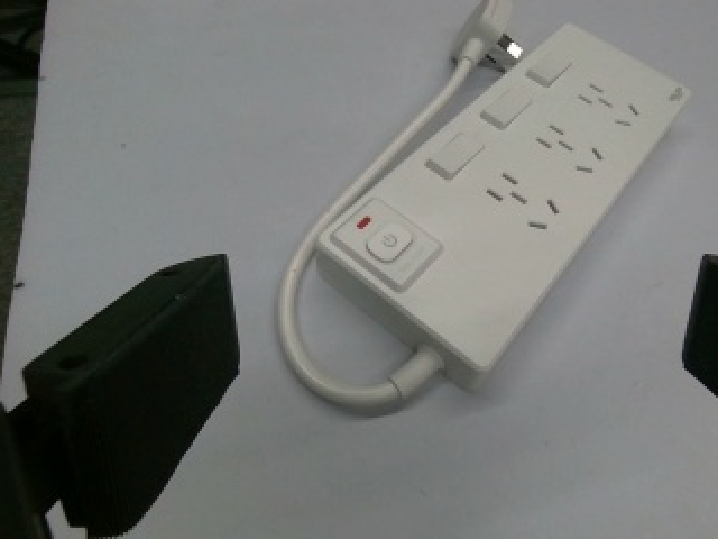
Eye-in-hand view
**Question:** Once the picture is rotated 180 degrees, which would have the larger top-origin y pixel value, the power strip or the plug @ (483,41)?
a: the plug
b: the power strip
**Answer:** a

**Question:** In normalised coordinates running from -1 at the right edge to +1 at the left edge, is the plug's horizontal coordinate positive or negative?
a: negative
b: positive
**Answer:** a

